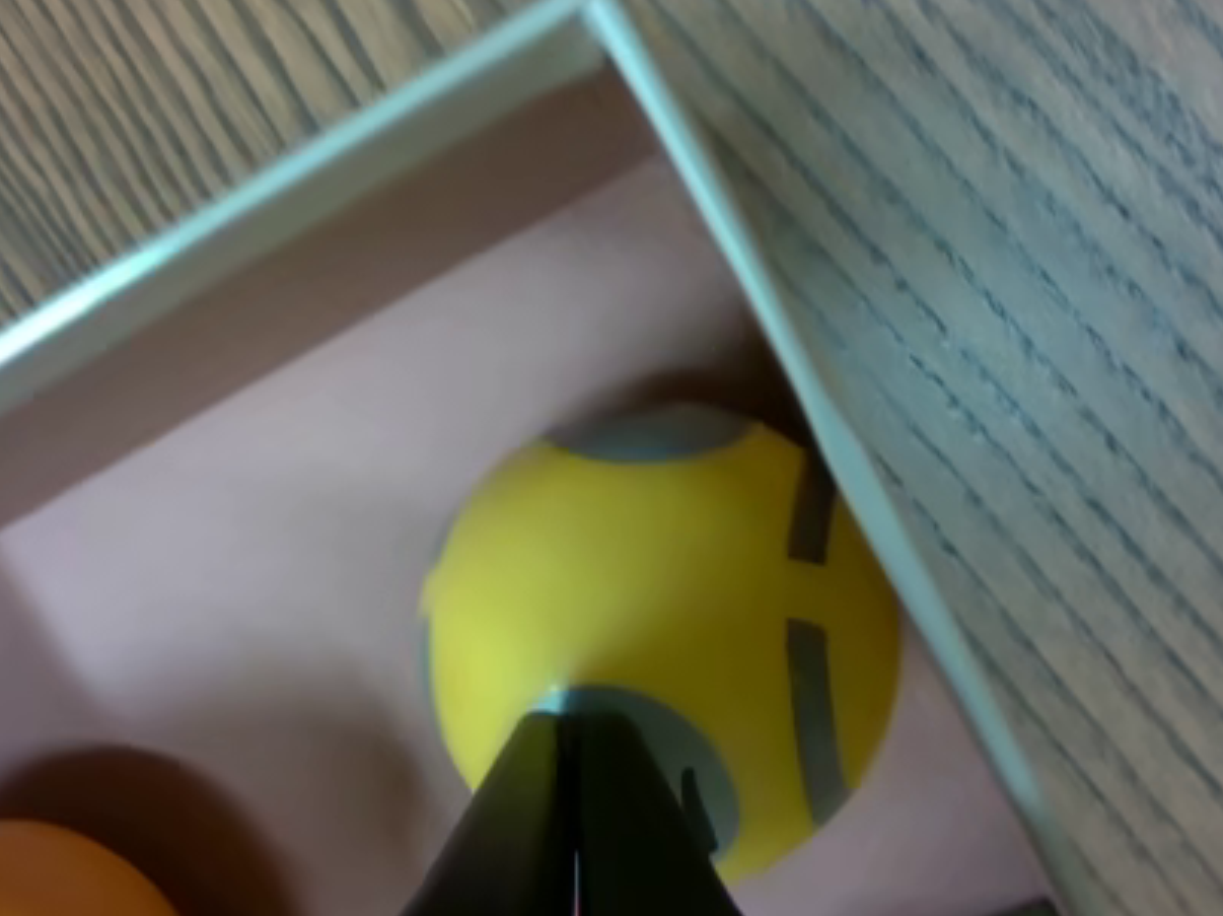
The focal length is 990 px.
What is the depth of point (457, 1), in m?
0.146
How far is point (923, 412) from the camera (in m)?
0.146
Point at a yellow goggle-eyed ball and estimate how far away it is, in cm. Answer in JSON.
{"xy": [661, 591], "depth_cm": 10.5}
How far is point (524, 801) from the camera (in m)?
0.073
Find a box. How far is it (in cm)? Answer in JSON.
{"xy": [92, 558], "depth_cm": 16.7}
